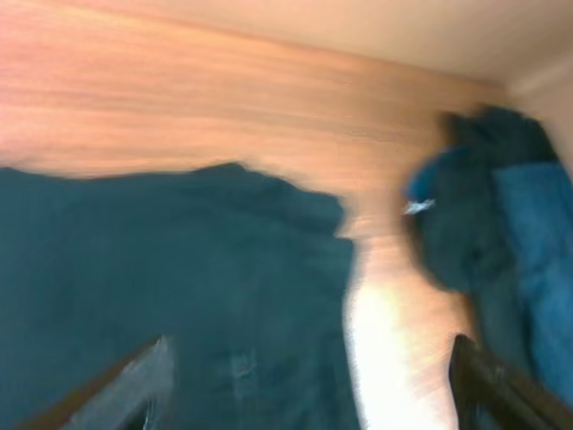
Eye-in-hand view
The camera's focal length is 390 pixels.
how far away is the point at (x=439, y=400) from the camera in this shot
[mm]
around 393 millimetres
Can you tell how far the point at (x=189, y=364) is from the camera, in mm?
around 285 millimetres
Given 33 millimetres, is the point at (x=116, y=399) nearer the camera than that?
no
